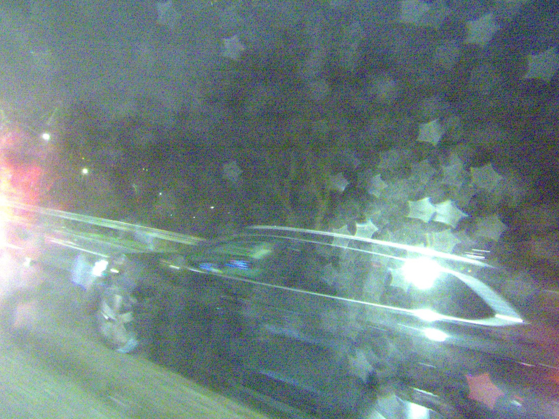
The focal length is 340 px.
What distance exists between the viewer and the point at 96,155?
31.4 meters

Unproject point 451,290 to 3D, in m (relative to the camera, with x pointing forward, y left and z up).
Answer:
(2.38, -1.15, -0.53)

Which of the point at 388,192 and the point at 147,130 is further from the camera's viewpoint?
the point at 147,130

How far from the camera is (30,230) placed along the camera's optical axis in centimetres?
1263

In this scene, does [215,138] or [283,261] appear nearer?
[283,261]

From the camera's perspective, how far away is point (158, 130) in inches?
1280

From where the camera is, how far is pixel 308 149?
47.0ft

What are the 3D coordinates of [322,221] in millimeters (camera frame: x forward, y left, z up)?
(13061, -1624, -439)

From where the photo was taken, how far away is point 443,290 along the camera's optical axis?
7.94 ft

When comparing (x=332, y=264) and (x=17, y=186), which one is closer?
(x=332, y=264)

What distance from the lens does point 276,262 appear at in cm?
311

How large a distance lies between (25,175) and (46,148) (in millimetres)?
12758

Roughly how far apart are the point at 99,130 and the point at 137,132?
349 cm

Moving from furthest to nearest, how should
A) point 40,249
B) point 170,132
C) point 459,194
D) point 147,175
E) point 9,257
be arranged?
1. point 170,132
2. point 147,175
3. point 459,194
4. point 40,249
5. point 9,257

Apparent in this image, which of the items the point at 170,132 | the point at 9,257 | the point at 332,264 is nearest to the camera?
the point at 332,264

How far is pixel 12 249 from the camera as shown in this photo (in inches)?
319

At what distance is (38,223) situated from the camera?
590 inches

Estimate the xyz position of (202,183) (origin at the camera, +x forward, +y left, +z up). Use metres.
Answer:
(18.57, 4.19, 1.34)

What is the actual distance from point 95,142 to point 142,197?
55.7ft

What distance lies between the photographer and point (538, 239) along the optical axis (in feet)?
33.3

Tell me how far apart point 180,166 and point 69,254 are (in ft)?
31.6

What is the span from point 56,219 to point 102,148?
15760 millimetres

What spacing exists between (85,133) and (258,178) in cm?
2339
